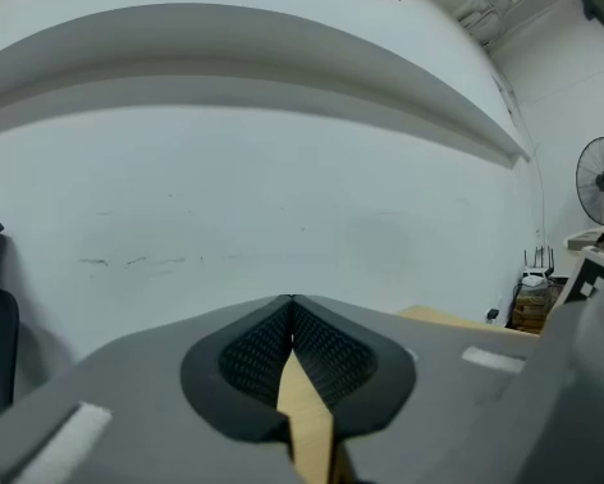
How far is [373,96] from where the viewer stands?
1.783 ft

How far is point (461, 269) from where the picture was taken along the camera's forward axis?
0.73 meters

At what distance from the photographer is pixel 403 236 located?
22.58 inches

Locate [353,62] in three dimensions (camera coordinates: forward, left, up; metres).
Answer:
(0.404, -0.159, 0.516)

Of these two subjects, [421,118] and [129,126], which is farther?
[421,118]

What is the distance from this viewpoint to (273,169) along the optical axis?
422 millimetres

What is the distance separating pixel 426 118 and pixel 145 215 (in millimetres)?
1072

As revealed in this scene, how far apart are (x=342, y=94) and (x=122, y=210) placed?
68.2cm

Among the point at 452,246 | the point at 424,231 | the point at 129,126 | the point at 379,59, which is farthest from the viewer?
the point at 452,246

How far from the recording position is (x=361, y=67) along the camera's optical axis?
42.5cm

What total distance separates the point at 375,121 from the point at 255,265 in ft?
1.93

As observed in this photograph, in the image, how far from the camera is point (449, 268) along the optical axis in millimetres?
685

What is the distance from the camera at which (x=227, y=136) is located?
14.99 inches

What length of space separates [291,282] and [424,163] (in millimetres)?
658

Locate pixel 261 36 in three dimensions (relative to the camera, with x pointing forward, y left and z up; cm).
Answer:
(29.8, 9.7, 48.7)

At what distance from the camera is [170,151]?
1.108 feet

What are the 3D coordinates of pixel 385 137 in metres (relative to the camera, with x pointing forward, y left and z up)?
(0.560, -0.289, 0.343)

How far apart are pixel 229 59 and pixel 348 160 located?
1.458ft

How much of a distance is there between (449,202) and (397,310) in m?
0.51

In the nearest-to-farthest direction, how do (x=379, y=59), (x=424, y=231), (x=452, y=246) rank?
(x=379, y=59) → (x=424, y=231) → (x=452, y=246)

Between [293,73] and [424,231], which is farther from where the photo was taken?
[424,231]

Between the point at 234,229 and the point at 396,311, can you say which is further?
the point at 396,311

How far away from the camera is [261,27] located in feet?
0.89
